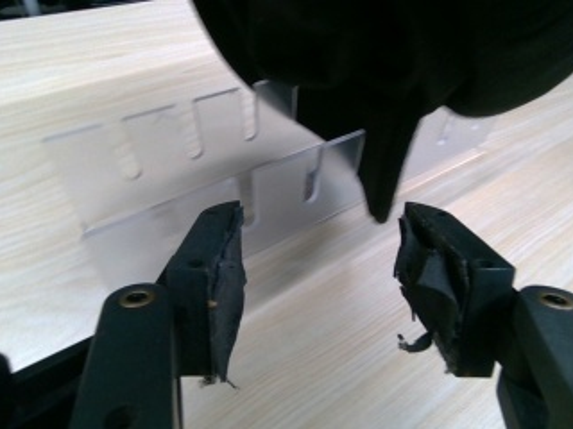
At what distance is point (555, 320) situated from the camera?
6.3 centimetres

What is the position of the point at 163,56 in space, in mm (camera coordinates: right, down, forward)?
(-118, -153, 372)

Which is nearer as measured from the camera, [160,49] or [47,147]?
[47,147]

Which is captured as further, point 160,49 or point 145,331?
point 160,49

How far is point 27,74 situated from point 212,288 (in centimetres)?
35.6

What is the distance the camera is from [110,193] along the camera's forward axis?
215 millimetres

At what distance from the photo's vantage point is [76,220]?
0.236 metres

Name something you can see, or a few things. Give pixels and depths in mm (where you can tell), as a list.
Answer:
- cap (412, 43)
- slotted rack (206, 170): 244 mm

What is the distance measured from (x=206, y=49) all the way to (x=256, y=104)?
197 mm

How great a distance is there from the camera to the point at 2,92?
312mm

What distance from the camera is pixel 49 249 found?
0.723 feet

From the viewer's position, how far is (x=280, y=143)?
0.267m

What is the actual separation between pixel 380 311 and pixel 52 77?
1.074 feet

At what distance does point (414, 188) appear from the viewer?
0.281 meters

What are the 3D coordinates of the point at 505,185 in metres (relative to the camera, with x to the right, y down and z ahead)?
(0.167, -0.023, 0.294)

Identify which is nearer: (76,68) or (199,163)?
(199,163)

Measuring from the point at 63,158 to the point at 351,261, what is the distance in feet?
0.537

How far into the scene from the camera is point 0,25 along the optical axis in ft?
1.239
